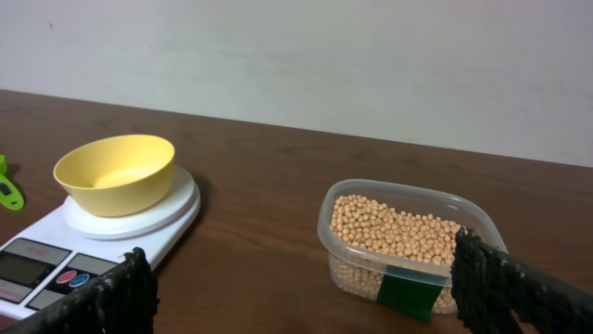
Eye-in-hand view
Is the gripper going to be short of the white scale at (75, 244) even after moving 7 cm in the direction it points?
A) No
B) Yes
B)
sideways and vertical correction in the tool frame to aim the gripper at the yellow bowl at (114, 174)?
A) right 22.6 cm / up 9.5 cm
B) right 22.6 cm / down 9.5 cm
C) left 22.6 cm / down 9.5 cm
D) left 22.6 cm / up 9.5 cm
C)
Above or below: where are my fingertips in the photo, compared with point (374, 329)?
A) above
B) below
A)
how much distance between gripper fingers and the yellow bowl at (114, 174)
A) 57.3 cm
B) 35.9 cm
B)
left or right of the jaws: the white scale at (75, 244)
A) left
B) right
A)
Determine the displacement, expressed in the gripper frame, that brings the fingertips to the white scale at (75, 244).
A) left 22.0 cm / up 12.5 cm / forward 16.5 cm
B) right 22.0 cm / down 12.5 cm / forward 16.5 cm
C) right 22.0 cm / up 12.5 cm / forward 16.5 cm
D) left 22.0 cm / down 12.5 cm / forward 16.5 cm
D)
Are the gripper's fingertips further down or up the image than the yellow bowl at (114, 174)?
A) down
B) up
A)
